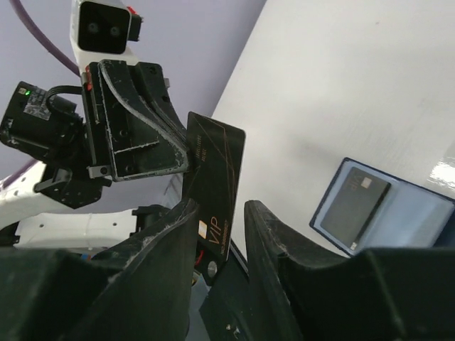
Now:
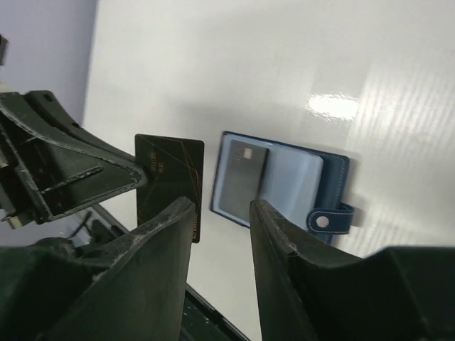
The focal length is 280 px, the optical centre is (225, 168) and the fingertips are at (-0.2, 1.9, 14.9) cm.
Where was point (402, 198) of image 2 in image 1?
out of view
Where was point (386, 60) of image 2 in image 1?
out of view
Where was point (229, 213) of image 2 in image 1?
[330, 233]
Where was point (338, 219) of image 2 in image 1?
out of view
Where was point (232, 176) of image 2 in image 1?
[342, 200]
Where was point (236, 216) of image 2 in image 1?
[337, 238]
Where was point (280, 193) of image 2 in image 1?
[393, 226]
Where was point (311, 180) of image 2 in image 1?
[435, 222]
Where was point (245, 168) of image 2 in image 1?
[360, 196]
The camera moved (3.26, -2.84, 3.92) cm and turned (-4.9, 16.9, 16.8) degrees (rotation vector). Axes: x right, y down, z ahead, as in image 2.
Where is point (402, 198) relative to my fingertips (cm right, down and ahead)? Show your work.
In image 1: out of view, so can't triangulate
Depth ≈ 21.9 cm
Right of the camera ≈ 14.0 cm
Down from the camera ≈ 2.4 cm
Offset = (right, down, depth) - fingertips = (14.0, 2.4, 21.9) - (-0.2, 1.9, 14.9) = (14.2, 0.5, 7.0) cm
Is that point where the fingertips would close? no
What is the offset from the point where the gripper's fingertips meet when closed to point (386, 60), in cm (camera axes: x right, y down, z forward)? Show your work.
In image 1: out of view, so can't triangulate
Depth ≈ 22.6 cm
Right of the camera ≈ 13.1 cm
Down from the camera ≈ -8.9 cm
Offset = (right, down, depth) - fingertips = (13.1, -8.9, 22.6) - (-0.2, 1.9, 14.9) = (13.3, -10.8, 7.7) cm
Is that point where the fingertips would close? no
